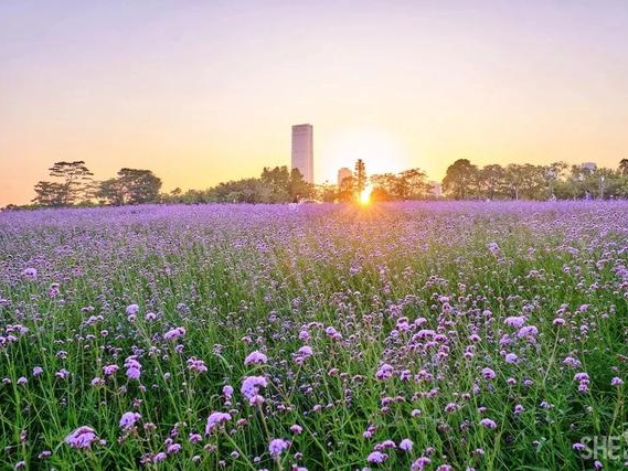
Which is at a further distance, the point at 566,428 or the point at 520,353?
the point at 520,353

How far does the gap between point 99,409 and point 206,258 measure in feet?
13.4

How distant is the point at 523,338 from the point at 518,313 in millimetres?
1310

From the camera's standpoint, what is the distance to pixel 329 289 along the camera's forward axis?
508 cm

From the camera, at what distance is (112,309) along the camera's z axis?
4.22 metres

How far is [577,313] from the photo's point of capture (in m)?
3.12

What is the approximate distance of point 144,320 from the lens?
3.99m

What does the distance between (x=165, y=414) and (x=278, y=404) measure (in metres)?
0.88

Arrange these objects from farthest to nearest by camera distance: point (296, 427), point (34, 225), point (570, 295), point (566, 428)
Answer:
1. point (34, 225)
2. point (570, 295)
3. point (566, 428)
4. point (296, 427)

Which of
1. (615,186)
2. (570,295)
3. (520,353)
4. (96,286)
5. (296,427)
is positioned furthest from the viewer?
(615,186)

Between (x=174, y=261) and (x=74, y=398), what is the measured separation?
369 centimetres

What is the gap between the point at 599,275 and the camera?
157 inches

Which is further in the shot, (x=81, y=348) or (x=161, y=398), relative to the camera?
(x=81, y=348)

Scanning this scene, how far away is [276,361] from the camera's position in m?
3.37

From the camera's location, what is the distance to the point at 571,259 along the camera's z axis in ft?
15.9

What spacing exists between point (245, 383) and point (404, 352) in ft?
3.97

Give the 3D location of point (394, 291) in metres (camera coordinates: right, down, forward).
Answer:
(0.78, 0.55, 4.57)

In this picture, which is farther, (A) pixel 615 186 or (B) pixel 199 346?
(A) pixel 615 186

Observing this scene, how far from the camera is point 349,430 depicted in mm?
2586

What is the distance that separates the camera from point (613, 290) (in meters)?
3.66

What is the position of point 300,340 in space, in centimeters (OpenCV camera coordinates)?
(-10, 80, 360)

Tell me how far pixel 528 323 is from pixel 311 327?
1.57 metres

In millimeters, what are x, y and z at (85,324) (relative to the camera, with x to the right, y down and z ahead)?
(-1913, 749, 4005)
